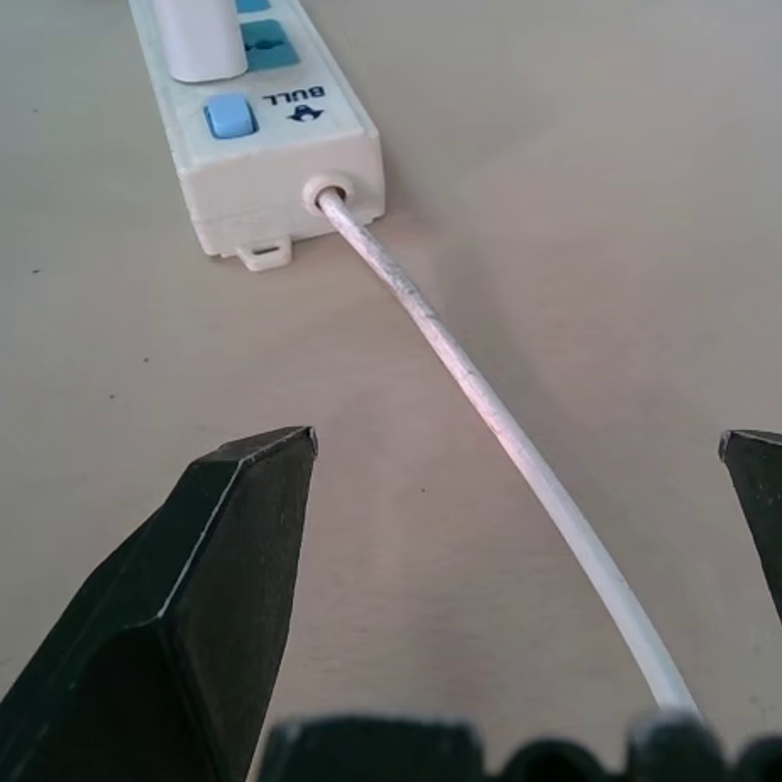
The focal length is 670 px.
[request] How far is the pale blue switch seen at (229, 114) from me, looking through this camera?
(a) 13 inches
(b) 22 inches
(c) 7 inches
(d) 39 inches
[reply] (c) 7 inches
